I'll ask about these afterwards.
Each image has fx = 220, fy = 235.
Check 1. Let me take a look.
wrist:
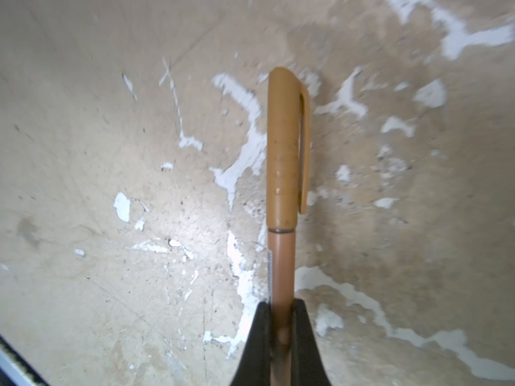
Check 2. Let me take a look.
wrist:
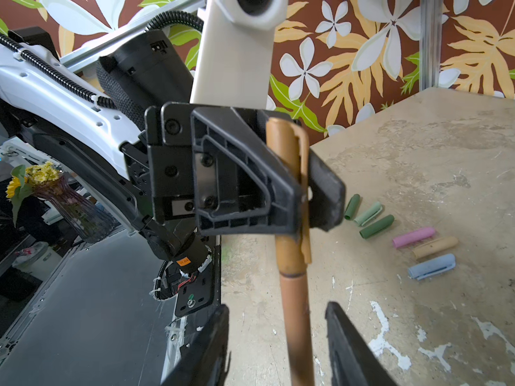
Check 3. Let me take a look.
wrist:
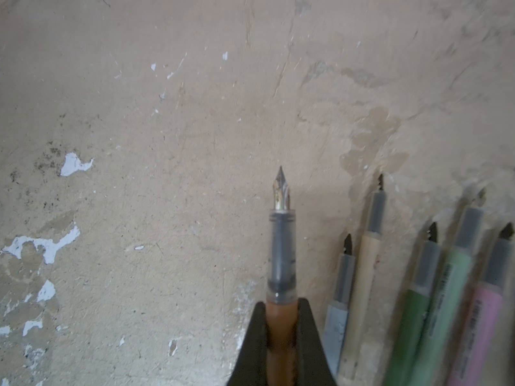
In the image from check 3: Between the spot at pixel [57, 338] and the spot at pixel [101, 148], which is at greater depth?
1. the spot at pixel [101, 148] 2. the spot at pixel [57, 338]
1. the spot at pixel [101, 148]
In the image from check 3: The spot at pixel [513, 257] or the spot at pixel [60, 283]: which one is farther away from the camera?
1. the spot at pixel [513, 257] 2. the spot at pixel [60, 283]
2. the spot at pixel [60, 283]
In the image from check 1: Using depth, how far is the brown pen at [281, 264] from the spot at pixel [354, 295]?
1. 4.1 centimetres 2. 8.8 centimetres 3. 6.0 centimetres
3. 6.0 centimetres
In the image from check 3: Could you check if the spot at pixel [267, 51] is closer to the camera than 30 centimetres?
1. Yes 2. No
1. Yes
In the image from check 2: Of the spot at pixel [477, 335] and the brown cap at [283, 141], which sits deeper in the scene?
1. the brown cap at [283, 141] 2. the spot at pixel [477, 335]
2. the spot at pixel [477, 335]
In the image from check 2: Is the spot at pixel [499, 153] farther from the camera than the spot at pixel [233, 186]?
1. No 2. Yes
2. Yes
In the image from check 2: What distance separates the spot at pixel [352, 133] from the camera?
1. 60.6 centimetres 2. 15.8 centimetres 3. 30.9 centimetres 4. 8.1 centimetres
1. 60.6 centimetres
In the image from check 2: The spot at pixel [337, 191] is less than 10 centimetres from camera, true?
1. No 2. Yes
2. Yes
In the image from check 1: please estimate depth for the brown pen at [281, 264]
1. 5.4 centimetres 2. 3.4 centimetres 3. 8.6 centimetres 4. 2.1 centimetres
3. 8.6 centimetres
